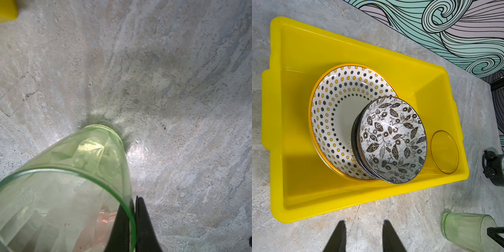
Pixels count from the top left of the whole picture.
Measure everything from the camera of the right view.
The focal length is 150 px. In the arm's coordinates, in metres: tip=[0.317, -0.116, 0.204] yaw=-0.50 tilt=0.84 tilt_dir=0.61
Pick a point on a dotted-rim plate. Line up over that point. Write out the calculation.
Dotted-rim plate: pixel (333, 112)
Going straight down, the gripper lands at: (324, 206)
Offset right in the picture ≈ 0.021 m
Offset up in the picture ≈ 0.141 m
Picture right, in the arm's axes = (cos(yaw), sin(yaw)) = (cos(-0.50), sin(-0.50)) = (0.878, -0.479)
Picture up, in the arm's axes = (-sin(yaw), cos(yaw)) = (0.479, 0.878)
Move = offset right × picture right + offset up × picture up = 0.021 × (0.878, -0.479) + 0.141 × (0.479, 0.878) = (0.086, 0.114) m
Goal = tip + move = (0.317, -0.116) + (0.086, 0.114) = (0.403, -0.002) m
Distance to move = √(0.086² + 0.114²) = 0.143 m
Already lined up (within 0.02 m)? 0.143 ≥ 0.02, so no
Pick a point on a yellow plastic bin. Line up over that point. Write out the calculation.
Yellow plastic bin: pixel (295, 46)
Going straight down, the gripper lands at: (324, 206)
Offset right in the picture ≈ -0.054 m
Offset up in the picture ≈ 0.218 m
Picture right, in the arm's axes = (cos(yaw), sin(yaw)) = (cos(-0.50), sin(-0.50)) = (0.878, -0.479)
Picture up, in the arm's axes = (-sin(yaw), cos(yaw)) = (0.479, 0.878)
Move = offset right × picture right + offset up × picture up = -0.054 × (0.878, -0.479) + 0.218 × (0.479, 0.878) = (0.057, 0.217) m
Goal = tip + move = (0.317, -0.116) + (0.057, 0.217) = (0.374, 0.101) m
Distance to move = √(0.057² + 0.217²) = 0.224 m
Already lined up (within 0.02 m)? 0.224 ≥ 0.02, so no
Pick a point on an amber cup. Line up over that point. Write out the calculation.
Amber cup: pixel (444, 152)
Going straight down, the gripper lands at: (324, 206)
Offset right in the picture ≈ 0.285 m
Offset up in the picture ≈ 0.090 m
Picture right, in the arm's axes = (cos(yaw), sin(yaw)) = (cos(-0.50), sin(-0.50)) = (0.878, -0.479)
Picture up, in the arm's axes = (-sin(yaw), cos(yaw)) = (0.479, 0.878)
Move = offset right × picture right + offset up × picture up = 0.285 × (0.878, -0.479) + 0.090 × (0.479, 0.878) = (0.293, -0.057) m
Goal = tip + move = (0.317, -0.116) + (0.293, -0.057) = (0.610, -0.173) m
Distance to move = √(0.293² + (-0.057)²) = 0.298 m
Already lined up (within 0.02 m)? 0.298 ≥ 0.02, so no
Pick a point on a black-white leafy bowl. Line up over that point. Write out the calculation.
Black-white leafy bowl: pixel (392, 138)
Going straight down, the gripper lands at: (324, 206)
Offset right in the picture ≈ 0.113 m
Offset up in the picture ≈ 0.095 m
Picture right, in the arm's axes = (cos(yaw), sin(yaw)) = (cos(-0.50), sin(-0.50)) = (0.878, -0.479)
Picture up, in the arm's axes = (-sin(yaw), cos(yaw)) = (0.479, 0.878)
Move = offset right × picture right + offset up × picture up = 0.113 × (0.878, -0.479) + 0.095 × (0.479, 0.878) = (0.145, 0.029) m
Goal = tip + move = (0.317, -0.116) + (0.145, 0.029) = (0.462, -0.087) m
Distance to move = √(0.145² + 0.029²) = 0.148 m
Already lined up (within 0.02 m)? 0.148 ≥ 0.02, so no
